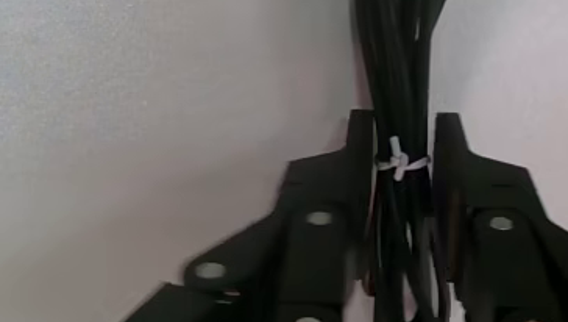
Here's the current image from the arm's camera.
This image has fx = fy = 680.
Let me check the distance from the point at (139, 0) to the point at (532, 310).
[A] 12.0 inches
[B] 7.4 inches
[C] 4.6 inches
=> [C] 4.6 inches
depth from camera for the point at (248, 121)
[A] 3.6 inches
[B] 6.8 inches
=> [B] 6.8 inches
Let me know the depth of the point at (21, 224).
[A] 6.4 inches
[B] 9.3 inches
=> [A] 6.4 inches
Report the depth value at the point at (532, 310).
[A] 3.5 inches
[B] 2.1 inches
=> [A] 3.5 inches
